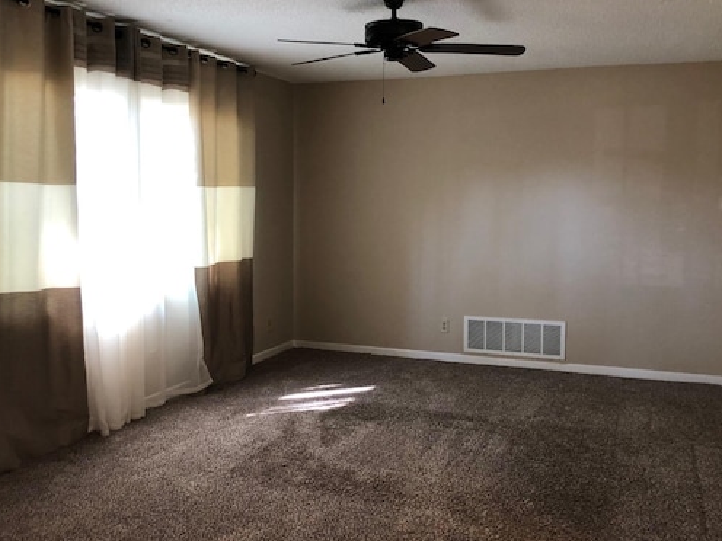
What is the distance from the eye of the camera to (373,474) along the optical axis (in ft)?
11.2

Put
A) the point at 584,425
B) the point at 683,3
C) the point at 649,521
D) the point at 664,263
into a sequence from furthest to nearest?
the point at 664,263, the point at 584,425, the point at 683,3, the point at 649,521

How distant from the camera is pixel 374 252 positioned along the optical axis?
20.0ft

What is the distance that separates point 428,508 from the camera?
3.06 meters

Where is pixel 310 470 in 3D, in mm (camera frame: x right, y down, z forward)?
(-262, 1040, 3480)

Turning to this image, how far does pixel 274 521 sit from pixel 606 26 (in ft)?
11.1

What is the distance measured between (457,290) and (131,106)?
3.12 metres

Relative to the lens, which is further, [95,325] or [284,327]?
[284,327]

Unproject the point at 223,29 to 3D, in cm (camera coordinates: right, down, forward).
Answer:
(-88, -154, 416)

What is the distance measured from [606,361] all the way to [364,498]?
303 centimetres

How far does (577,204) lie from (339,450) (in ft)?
9.68

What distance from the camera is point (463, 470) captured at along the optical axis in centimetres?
349

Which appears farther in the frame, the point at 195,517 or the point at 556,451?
the point at 556,451

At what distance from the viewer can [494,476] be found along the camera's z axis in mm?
3416

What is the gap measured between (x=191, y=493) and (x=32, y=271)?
4.72 feet

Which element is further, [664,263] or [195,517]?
[664,263]

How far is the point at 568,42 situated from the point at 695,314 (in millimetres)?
2349

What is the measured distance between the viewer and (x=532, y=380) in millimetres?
5229

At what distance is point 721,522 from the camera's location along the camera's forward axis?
2949 mm

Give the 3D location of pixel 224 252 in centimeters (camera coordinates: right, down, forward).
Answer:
(-104, -14, 504)

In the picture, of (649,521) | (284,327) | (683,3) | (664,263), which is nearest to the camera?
(649,521)

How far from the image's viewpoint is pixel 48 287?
3587 millimetres

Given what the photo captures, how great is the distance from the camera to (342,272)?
6.21 metres
